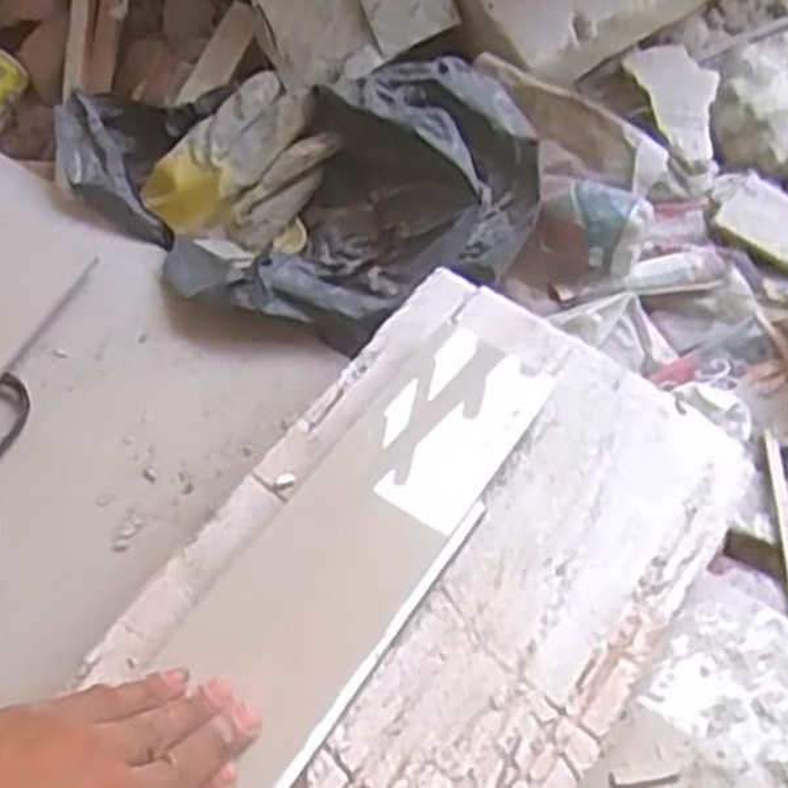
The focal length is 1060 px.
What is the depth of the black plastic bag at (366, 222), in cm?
68.8
